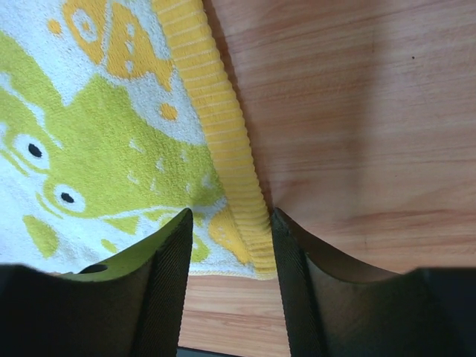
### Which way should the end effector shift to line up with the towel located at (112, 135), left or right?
left

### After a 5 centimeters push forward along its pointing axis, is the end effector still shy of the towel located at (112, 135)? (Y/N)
N

